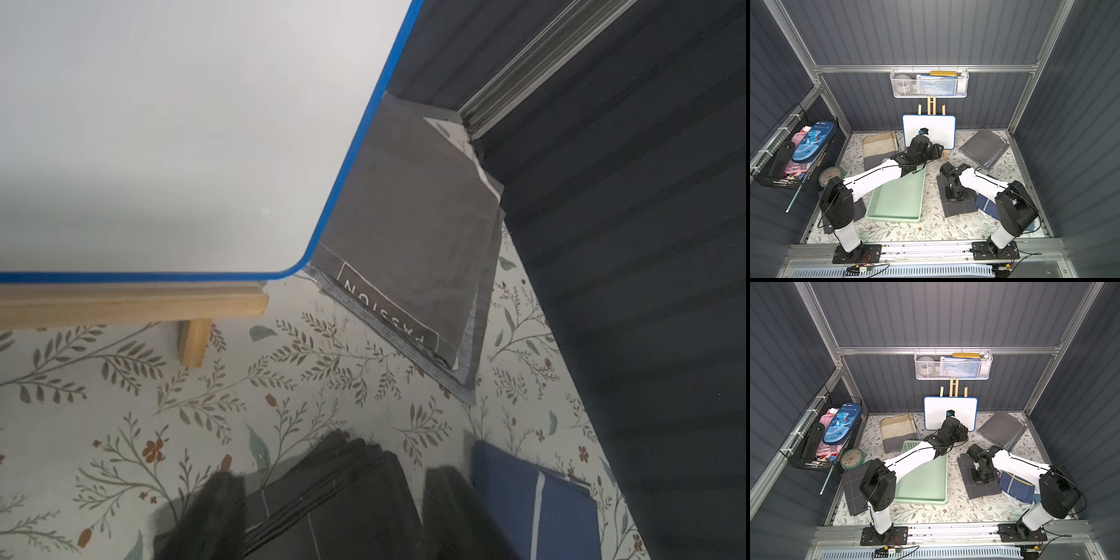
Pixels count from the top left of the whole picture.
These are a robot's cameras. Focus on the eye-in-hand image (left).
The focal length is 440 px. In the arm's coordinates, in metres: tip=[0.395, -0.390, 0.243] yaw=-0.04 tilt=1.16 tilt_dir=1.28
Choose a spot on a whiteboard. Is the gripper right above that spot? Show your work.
Whiteboard: pixel (45, 56)
Where the gripper would land: (141, 541)
Error right in the picture ≈ -0.095 m
Error up in the picture ≈ 0.121 m
Picture right, in the arm's axes = (cos(yaw), sin(yaw)) = (cos(-0.04), sin(-0.04)) = (0.999, -0.040)
Picture up, in the arm's axes = (-sin(yaw), cos(yaw)) = (0.040, 0.999)
Move = error right × picture right + error up × picture up = -0.095 × (0.999, -0.040) + 0.121 × (0.040, 0.999) = (-0.090, 0.125) m
Goal = tip + move = (0.395, -0.390) + (-0.090, 0.125) = (0.305, -0.265) m
Distance to move = √((-0.090)² + 0.125²) = 0.154 m
Lined up (within 0.02 m)? 0.154 ≥ 0.02, so no
